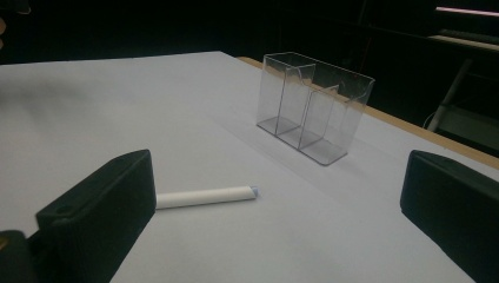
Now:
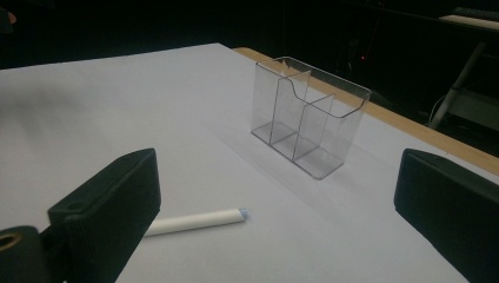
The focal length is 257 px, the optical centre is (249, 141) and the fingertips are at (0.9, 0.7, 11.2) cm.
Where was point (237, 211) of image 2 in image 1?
[248, 188]
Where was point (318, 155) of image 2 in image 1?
[322, 145]
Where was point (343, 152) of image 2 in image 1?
[346, 142]
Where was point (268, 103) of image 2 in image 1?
[274, 96]
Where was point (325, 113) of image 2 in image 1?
[332, 98]
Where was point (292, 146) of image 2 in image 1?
[297, 137]
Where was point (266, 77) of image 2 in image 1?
[273, 68]
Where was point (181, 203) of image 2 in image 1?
[191, 181]
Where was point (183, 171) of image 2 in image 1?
[191, 156]
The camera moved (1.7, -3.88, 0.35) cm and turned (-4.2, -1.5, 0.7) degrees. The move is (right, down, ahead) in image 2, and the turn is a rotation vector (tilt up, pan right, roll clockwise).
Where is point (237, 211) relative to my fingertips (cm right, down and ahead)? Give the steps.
In image 1: (248, 188)
Lens distortion: small
Without the rotation = (248, 188) rotated by (4.2, 1.5, -0.7) degrees = (255, 169)
Parallax in y = 169 − 211 = -42 px
Pixels from centre = 169 − 141 = 28 px
Depth = (focal length × move down − pixels from centre × move ahead) / parallax = (257 × (-3.88) − 28 × 0.35) / (-42) = (-997.16 − 9.8) / (-42) = -1006.96 / (-42) = 24.0 cm
Right of the camera = (x − centre x) × depth / focal length = (237 − 249) × 24.0 / 257 = -1.1 cm
Down from the camera = (y − centre y) × depth / focal length = (211 − 141) × 24.0 / 257 = 6.5 cm
From the fingertips = (right, down, depth) − fingertips = (-1.1, 6.5, 24.0) − (0.9, 0.7, 11.2) = (-2.0, 5.8, 12.8) cm
If I closed now, would that point be between the fingertips? no
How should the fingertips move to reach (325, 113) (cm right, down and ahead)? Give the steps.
In image 1: (332, 98)
Lens distortion: small
Without the rotation = (332, 98) rotated by (4.2, 1.5, -0.7) degrees = (340, 77)
Parallax in y = 77 − 113 = -36 px
Pixels from centre = 77 − 141 = -64 px
Depth = (focal length × move down − pixels from centre × move ahead) / parallax = (257 × (-3.88) − (-64) × 0.35) / (-36) = (-997.16 − (-22.4)) / (-36) = -974.76 / (-36) = 27.1 cm
Right of the camera = (x − centre x) × depth / focal length = (325 − 249) × 27.1 / 257 = 8.0 cm
Down from the camera = (y − centre y) × depth / focal length = (113 − 141) × 27.1 / 257 = -3.0 cm
From the fingertips = (right, down, depth) − fingertips = (8.0, -3.0, 27.1) − (0.9, 0.7, 11.2) = (7.1, -3.7, 15.9) cm
If I closed now, would that point be between the fingertips? no
